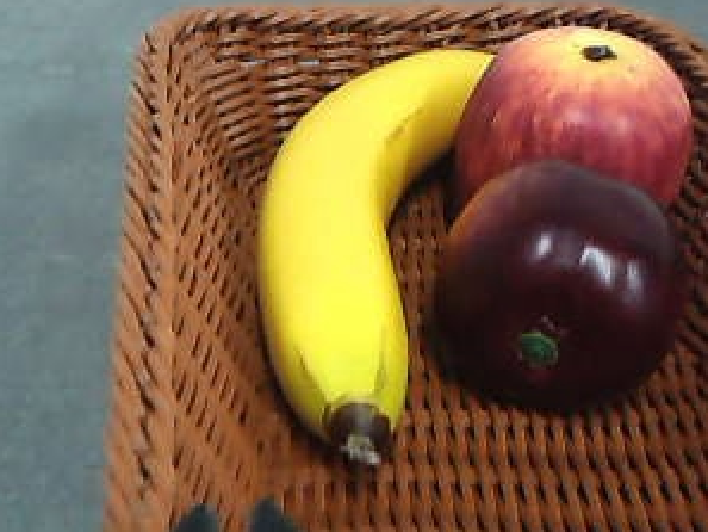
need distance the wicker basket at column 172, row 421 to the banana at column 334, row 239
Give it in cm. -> 9.6 cm.
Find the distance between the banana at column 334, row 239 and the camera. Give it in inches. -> 11.5 in.
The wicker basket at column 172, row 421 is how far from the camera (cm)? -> 21.0 cm.
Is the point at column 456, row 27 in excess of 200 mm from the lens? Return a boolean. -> True
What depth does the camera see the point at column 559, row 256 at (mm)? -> 277 mm.
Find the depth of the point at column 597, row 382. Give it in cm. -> 28.4 cm.
